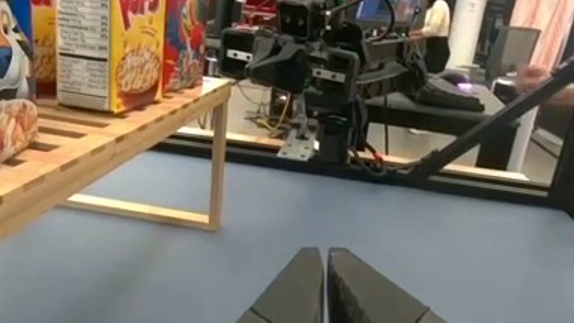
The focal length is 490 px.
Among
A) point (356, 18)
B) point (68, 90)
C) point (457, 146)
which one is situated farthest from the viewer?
point (457, 146)

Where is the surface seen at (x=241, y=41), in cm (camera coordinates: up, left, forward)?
(15.3, 5.9, 63.1)

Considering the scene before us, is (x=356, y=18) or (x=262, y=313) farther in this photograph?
(x=356, y=18)

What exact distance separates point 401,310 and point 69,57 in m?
0.28

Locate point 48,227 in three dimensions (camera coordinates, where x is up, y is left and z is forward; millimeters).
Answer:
(-71, 255, 513)

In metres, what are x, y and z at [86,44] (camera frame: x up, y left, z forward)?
(0.070, 0.121, 0.293)

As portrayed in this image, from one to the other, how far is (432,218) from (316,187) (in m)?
0.17

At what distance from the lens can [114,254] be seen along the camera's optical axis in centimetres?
47.6

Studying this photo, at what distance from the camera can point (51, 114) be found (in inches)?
11.80

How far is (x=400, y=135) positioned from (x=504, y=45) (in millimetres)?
3839

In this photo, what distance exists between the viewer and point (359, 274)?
8.9cm

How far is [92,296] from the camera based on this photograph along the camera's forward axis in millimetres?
404

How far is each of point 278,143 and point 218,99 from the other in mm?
387

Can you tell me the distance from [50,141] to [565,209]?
72.4 cm

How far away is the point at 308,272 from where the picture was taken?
89 millimetres

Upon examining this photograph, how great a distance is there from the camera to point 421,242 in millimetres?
579

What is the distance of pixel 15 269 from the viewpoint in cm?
43.1

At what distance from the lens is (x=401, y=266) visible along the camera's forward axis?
0.52 meters

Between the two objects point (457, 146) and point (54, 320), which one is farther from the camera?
point (457, 146)

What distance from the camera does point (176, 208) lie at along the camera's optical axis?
593 millimetres

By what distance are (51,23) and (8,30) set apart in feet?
0.47

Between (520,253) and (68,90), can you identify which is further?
(520,253)

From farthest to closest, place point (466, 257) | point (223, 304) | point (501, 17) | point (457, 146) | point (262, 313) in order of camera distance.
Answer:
1. point (501, 17)
2. point (457, 146)
3. point (466, 257)
4. point (223, 304)
5. point (262, 313)
